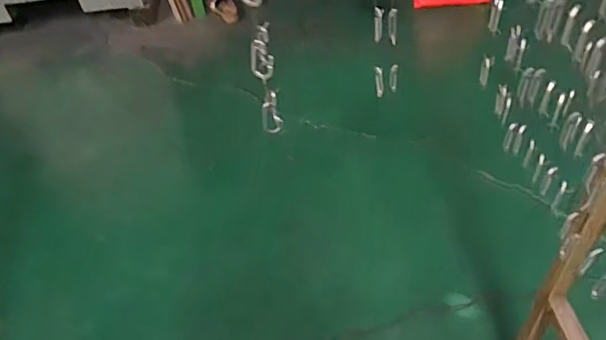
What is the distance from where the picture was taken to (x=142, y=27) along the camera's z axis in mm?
2286

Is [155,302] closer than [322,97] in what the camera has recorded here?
Yes

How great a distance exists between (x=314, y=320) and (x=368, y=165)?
2.537ft

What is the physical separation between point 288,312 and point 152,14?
62.02 inches

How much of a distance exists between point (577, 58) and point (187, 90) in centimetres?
168.1

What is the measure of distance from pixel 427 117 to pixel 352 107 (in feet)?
0.881

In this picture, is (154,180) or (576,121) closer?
(576,121)

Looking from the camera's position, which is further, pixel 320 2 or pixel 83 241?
pixel 320 2

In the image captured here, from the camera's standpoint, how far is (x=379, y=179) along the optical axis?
185.4 centimetres

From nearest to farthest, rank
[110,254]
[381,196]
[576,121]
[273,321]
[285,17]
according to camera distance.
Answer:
[576,121] < [273,321] < [110,254] < [381,196] < [285,17]

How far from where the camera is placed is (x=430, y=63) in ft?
6.776

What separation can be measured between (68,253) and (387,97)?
1195 millimetres

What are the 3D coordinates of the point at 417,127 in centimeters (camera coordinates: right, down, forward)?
(39.9, -14.7, 184.8)

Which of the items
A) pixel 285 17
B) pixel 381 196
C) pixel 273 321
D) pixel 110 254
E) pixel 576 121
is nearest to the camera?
pixel 576 121

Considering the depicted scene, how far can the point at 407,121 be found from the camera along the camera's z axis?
6.162 ft

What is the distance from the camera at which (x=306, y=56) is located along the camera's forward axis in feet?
6.471

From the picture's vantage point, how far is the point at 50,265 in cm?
140.6

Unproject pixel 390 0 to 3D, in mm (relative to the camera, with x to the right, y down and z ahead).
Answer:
(360, -701, 2192)

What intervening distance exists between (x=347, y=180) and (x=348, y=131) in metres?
0.174

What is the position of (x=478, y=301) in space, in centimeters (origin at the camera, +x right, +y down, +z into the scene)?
(41.8, 31.3, 126.2)

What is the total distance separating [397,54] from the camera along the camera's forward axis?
6.761 feet

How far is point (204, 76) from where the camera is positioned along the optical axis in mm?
1896

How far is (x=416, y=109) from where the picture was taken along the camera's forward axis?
192.6 cm
